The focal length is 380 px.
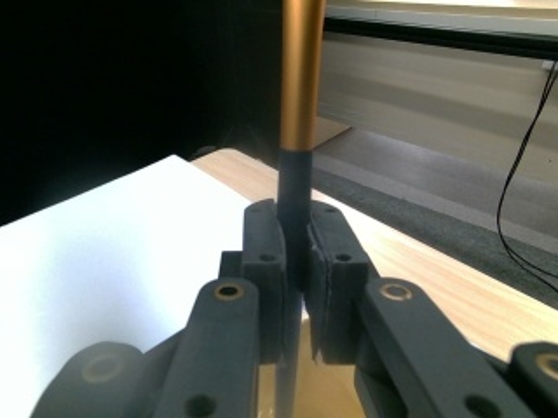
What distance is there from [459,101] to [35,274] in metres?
1.293

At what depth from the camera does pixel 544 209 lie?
1441 millimetres

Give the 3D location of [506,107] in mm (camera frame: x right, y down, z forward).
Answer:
(685, -308, 1179)

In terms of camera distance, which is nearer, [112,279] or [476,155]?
[112,279]

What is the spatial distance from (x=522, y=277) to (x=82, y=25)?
4.533ft

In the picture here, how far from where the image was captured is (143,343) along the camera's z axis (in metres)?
0.308

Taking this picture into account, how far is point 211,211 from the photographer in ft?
1.500

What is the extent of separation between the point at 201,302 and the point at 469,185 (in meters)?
1.752

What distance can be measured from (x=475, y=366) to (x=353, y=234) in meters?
0.040

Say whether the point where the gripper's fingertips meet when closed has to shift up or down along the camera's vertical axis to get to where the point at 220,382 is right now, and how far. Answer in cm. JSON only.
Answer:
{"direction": "down", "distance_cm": 1.7}

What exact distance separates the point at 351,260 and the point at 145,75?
3.047 ft

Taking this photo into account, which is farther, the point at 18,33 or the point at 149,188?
the point at 18,33

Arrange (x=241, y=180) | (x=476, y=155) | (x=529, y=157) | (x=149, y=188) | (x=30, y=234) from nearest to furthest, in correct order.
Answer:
(x=30, y=234) → (x=149, y=188) → (x=241, y=180) → (x=529, y=157) → (x=476, y=155)

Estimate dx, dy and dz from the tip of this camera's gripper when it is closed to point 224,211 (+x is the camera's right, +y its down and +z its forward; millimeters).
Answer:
(-69, -3, 343)

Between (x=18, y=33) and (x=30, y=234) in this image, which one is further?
(x=18, y=33)

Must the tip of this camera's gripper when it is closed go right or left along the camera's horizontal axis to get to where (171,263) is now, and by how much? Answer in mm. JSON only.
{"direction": "left", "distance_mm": 113}

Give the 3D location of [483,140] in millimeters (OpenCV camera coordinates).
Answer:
(664, -224, 1268)

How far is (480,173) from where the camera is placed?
5.507 feet

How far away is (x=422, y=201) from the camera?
1.563 m

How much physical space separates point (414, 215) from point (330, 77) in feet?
2.127

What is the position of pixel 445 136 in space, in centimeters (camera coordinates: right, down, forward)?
(58.0, -25.3, 135.7)

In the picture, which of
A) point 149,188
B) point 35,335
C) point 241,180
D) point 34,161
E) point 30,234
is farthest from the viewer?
point 34,161

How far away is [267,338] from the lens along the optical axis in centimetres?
8.1

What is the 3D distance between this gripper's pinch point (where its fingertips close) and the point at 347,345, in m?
0.041

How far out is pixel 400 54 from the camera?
52.23 inches

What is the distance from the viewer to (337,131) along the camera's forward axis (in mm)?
1989

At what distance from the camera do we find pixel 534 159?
119.9cm
